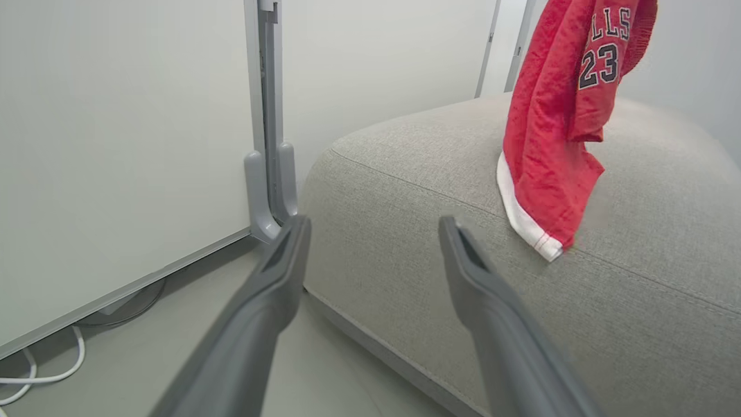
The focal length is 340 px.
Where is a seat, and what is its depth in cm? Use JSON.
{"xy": [636, 294], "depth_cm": 25.8}
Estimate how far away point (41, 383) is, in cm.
44.9
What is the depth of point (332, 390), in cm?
49.9
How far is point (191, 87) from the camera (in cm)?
51.1
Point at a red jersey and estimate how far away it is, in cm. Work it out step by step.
Pixel: (552, 134)
Edge pixels: (516, 83), (610, 116)
Size in pixels = sqrt((610 - 516)^2 + (116 - 83)^2) = 100 px
Actual size: about 9.6 cm
Depth = focal length * actual size / size in pixels = 340 * 9.6 / 100 = 32.6 cm
